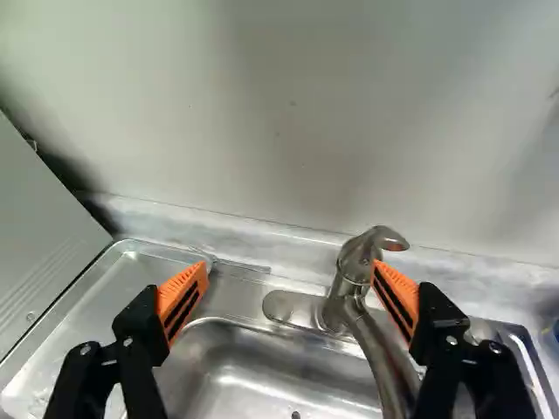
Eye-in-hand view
Prompt: The faucet located at (x=352, y=274) — depth? Tell me briefly.
Response: Around 232 mm.

Prompt: Along the viewing direction, how far away is the spot at pixel (x=323, y=87)? Tell me briefly.
Response: Looks like 218 mm.

Prompt: How far away from the viewer does the spot at pixel (x=115, y=84) sit? Tell me briefly.
Response: 265 mm from the camera.

Prompt: I'm trying to tell which is farther from the camera, the spot at pixel (x=335, y=81) or the spot at pixel (x=443, y=340). Answer in a sentence.
Response: It's the spot at pixel (x=335, y=81).

Prompt: Which has the larger depth value, the spot at pixel (x=114, y=251) or the spot at pixel (x=181, y=14)? Answer in a sentence.
Response: The spot at pixel (x=114, y=251) is the more distant one.

Prompt: What is the depth value of the spot at pixel (x=310, y=271)? Answer in a sentence.
Response: That's 412 mm.

